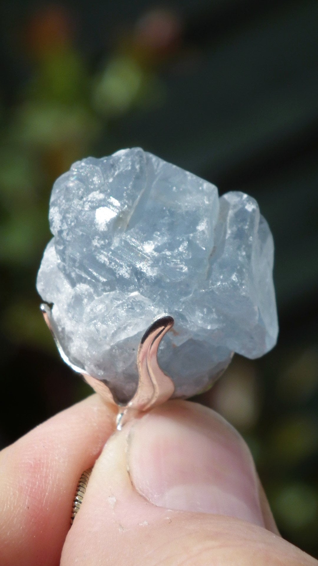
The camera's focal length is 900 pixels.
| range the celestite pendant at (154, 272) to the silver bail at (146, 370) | 9 mm. |
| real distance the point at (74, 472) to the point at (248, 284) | 27 mm. |
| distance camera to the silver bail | 86 mm. |
